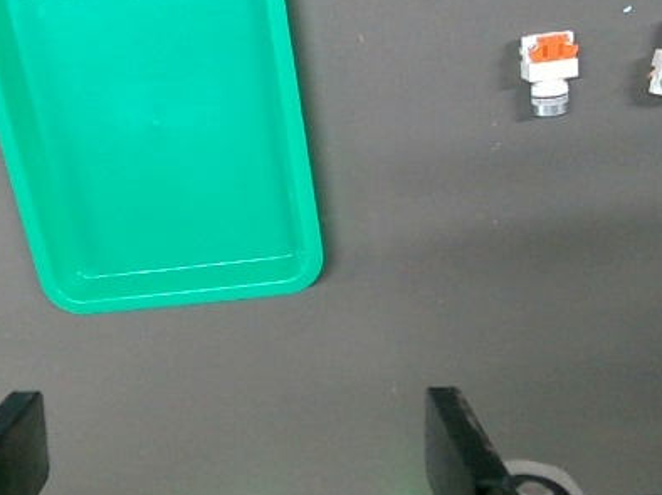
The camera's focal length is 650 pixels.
Compute the distance from the fingertips to the green tray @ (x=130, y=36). In centimetres, please.
Roughly 44.7 cm

